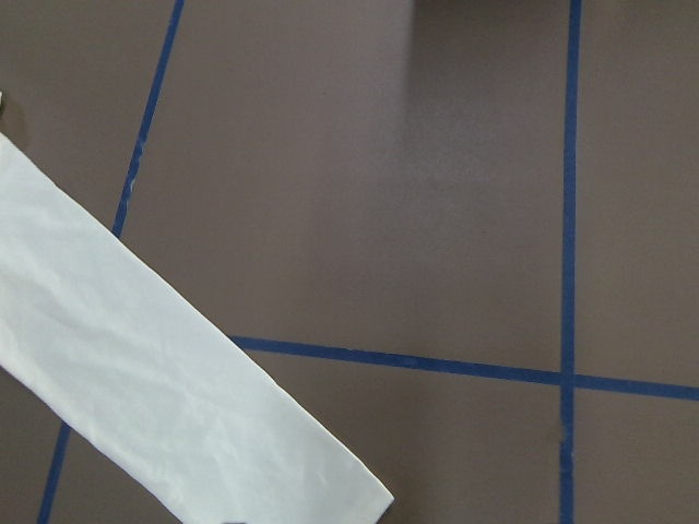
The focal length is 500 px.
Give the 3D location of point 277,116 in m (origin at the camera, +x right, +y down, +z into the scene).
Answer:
(-0.070, -0.138, 0.482)

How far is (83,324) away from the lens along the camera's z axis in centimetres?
44.6

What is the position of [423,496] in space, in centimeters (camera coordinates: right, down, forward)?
(5.4, 17.6, 37.7)

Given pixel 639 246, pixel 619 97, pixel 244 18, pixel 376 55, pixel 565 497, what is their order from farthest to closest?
pixel 244 18 > pixel 376 55 > pixel 619 97 > pixel 639 246 > pixel 565 497

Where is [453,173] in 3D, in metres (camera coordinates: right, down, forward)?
(0.091, -0.077, 0.444)

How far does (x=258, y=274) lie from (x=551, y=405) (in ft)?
0.849

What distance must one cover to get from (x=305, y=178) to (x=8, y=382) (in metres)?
0.316

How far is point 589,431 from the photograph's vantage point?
1.233ft

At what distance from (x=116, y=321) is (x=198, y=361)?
0.086 metres

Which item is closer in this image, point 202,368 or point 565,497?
point 565,497

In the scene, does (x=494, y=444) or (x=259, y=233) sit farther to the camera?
(x=259, y=233)

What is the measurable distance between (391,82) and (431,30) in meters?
0.068

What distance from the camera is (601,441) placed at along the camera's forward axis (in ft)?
1.224

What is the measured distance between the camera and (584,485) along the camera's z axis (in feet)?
1.202

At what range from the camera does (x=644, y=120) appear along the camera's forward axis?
0.437 m

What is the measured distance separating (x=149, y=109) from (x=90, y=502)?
1.176ft

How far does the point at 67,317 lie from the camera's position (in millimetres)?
450

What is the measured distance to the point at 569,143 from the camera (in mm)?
439

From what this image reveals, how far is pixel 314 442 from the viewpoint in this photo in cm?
39.6

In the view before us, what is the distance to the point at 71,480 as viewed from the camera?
16.14 inches

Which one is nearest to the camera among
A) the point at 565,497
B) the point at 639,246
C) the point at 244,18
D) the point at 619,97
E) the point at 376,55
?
the point at 565,497

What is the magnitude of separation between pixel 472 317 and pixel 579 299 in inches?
3.36

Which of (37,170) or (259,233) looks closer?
(259,233)
